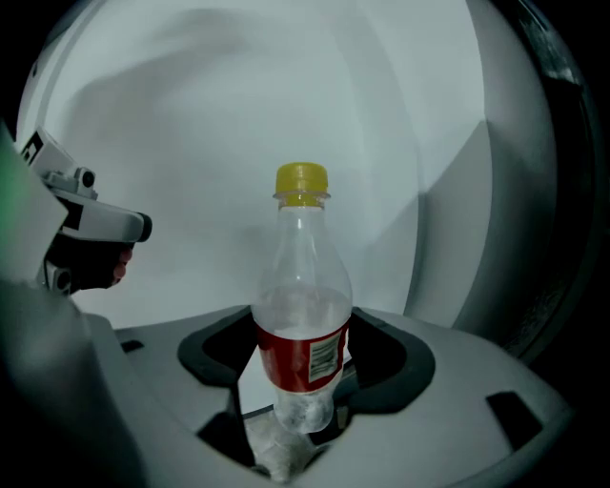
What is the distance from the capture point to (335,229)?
384 mm

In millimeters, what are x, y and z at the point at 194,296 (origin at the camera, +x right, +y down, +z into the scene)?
(-235, 124, 248)

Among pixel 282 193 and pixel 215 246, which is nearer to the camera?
pixel 282 193

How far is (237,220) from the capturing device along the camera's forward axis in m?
0.268

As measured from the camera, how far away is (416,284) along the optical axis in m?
0.391

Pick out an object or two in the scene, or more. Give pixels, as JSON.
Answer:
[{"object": "clear plastic bottle", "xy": [303, 325]}]

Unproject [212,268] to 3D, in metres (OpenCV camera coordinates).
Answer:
(-0.190, 0.060, 0.259)

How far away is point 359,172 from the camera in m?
0.383

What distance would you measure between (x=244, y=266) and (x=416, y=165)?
456 mm

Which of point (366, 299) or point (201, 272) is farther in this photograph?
point (366, 299)

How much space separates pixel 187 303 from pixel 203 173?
269mm

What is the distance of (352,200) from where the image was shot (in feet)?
1.281

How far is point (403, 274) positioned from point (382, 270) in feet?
0.243

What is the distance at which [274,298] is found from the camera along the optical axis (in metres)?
0.064

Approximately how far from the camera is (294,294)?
0.203ft

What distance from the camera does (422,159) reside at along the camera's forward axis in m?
0.286

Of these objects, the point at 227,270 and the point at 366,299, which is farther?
the point at 366,299

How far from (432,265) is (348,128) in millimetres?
472
